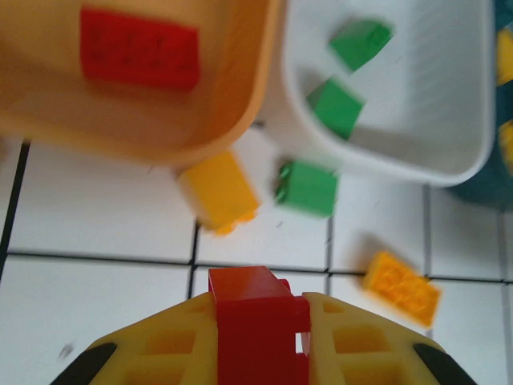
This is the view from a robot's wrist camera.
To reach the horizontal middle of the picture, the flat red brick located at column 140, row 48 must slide right.
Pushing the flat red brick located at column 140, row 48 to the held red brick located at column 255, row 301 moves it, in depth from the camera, closer
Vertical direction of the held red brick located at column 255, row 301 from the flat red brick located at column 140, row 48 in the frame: down
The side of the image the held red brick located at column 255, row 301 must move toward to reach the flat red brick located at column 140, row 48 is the left.
